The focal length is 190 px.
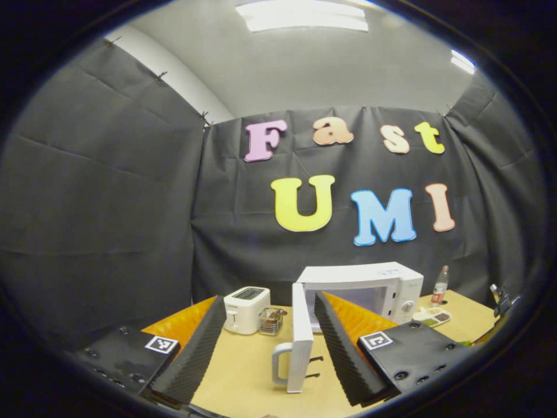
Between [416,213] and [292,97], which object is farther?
[292,97]

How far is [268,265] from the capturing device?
91.6 centimetres

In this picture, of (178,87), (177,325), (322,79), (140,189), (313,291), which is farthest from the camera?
(322,79)

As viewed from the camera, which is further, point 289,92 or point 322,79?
point 289,92

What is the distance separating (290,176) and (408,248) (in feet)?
2.650

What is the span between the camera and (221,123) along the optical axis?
49.67 inches

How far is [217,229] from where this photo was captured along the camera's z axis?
3.240 ft

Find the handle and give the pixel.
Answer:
(280, 363)

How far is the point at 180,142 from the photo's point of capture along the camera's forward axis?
979 mm

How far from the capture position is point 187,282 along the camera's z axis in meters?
0.875

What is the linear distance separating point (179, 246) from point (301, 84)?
100.87 inches

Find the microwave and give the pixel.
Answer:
(376, 287)

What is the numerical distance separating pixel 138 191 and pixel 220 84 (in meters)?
2.324

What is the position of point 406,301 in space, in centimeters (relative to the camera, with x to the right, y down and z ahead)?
(42.8, 33.8, 42.6)

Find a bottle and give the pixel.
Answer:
[440,286]

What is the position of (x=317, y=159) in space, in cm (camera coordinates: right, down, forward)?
(22.5, -32.2, 102.5)

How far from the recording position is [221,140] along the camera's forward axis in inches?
47.46

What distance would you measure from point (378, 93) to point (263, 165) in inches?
86.95

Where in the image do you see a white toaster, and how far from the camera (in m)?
[245,309], 0.546 m

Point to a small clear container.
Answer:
(271, 321)

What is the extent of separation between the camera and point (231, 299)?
0.587m

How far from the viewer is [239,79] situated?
1.903 metres
